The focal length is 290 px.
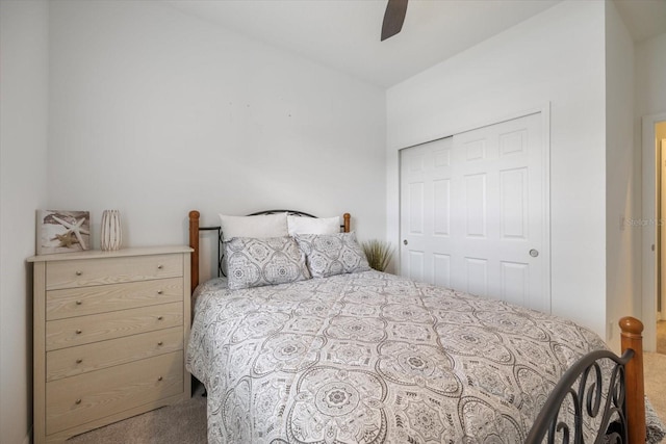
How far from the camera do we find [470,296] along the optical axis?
68.8 inches

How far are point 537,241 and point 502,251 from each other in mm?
292

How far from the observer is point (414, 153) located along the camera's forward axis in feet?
10.9

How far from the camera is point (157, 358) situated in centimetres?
179

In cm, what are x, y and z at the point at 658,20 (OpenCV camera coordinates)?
(259, -161, 232)

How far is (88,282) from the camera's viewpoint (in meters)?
1.61

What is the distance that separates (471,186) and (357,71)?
171 centimetres

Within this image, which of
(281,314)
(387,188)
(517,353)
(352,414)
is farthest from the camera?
(387,188)

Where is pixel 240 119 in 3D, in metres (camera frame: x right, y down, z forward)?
(-0.79, -0.89, 2.51)

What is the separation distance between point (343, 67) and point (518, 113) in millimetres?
1727

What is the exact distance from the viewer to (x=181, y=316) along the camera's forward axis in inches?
73.8

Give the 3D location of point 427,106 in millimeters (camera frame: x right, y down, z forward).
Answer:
(1004, -1231, 3107)

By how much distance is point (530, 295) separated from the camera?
236 centimetres

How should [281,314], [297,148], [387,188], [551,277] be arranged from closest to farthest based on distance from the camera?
[281,314] < [551,277] < [297,148] < [387,188]

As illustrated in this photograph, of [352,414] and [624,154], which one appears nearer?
[352,414]

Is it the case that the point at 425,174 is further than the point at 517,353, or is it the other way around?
the point at 425,174

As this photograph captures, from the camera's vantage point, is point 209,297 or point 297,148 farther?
point 297,148

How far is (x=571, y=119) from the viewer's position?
6.93 feet

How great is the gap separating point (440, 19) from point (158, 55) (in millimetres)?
2194

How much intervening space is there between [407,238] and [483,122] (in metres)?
1.43

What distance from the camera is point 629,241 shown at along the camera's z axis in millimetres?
2395

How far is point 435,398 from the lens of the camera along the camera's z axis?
0.77 metres

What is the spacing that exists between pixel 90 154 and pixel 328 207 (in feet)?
6.38
